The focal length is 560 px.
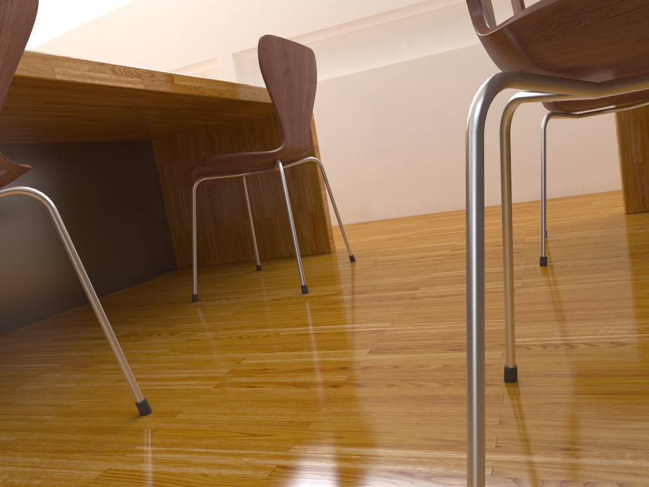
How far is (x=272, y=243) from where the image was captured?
225 cm

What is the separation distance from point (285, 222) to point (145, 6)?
1979 mm

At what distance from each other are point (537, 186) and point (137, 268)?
1.90 metres

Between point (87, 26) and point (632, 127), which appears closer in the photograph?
point (632, 127)

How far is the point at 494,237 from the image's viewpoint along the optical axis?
1899mm

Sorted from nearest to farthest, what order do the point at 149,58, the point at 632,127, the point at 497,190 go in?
the point at 632,127
the point at 497,190
the point at 149,58

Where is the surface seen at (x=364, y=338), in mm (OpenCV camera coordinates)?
(75, 177, 1041)

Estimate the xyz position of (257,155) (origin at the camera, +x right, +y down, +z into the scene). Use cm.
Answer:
(-18, -24, 153)

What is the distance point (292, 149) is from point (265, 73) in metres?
0.24

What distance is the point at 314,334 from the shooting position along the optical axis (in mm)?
1124

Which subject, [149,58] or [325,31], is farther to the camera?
[149,58]

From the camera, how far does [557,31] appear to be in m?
0.34

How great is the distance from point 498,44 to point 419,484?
411mm

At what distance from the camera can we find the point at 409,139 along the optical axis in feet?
9.62

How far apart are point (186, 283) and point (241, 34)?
1.74 meters

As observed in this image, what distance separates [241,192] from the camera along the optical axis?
7.42 feet

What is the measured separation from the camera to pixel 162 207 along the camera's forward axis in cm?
239

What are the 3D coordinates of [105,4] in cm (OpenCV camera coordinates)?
(-140, -153, 360)

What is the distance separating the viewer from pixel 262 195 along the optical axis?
2.23 metres

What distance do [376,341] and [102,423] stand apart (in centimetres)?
47

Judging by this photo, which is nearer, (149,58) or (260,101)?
(260,101)

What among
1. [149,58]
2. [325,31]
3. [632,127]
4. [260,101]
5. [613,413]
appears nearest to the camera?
[613,413]

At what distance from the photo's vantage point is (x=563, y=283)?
1.19 meters
